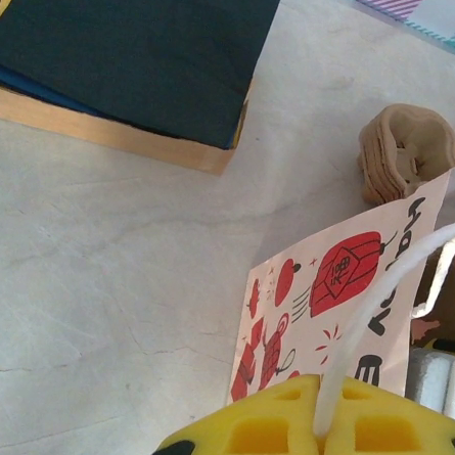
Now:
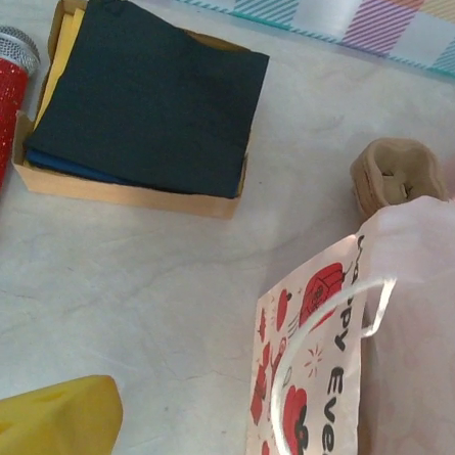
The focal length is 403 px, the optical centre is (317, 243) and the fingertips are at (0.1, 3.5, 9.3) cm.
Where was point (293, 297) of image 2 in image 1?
[303, 268]
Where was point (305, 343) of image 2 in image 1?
[318, 322]
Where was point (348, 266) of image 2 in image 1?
[391, 236]
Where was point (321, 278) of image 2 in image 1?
[348, 248]
